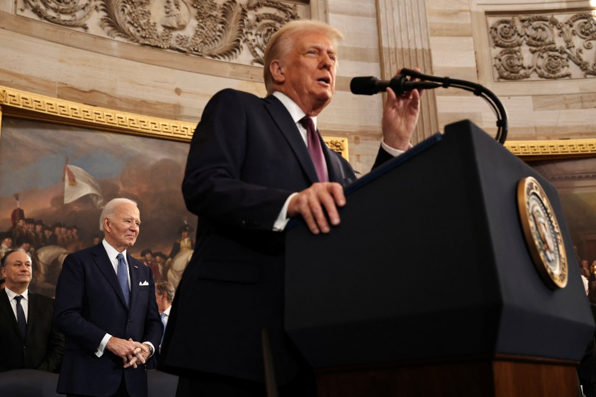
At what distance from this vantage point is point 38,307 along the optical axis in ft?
17.1

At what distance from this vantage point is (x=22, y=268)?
5180 millimetres

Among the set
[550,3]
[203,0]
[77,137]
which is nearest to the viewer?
[77,137]

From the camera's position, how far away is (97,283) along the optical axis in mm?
4430

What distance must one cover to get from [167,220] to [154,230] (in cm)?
15

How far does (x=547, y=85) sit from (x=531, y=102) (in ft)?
1.01

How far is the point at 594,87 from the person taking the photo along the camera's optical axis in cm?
775

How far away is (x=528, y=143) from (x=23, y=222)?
203 inches

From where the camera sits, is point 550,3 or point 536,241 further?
point 550,3

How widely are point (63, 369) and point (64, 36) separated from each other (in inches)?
123

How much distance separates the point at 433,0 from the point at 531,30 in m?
1.24

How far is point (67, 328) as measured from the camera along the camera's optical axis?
13.8 ft

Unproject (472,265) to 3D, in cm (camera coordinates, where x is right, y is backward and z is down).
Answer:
(33, -130, 13)

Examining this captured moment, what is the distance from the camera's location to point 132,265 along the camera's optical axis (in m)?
4.77

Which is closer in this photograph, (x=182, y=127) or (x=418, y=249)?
(x=418, y=249)

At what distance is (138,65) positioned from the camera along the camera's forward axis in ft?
20.7

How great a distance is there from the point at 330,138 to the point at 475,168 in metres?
5.61

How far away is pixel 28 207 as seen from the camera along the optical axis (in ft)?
17.6

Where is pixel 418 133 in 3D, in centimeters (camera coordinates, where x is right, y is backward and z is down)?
(126, -711, -68)

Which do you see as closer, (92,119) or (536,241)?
(536,241)

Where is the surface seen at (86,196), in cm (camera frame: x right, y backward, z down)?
(-176, -565, -2)

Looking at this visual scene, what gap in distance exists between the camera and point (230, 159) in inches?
74.3

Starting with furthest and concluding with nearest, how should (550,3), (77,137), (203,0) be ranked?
(550,3)
(203,0)
(77,137)
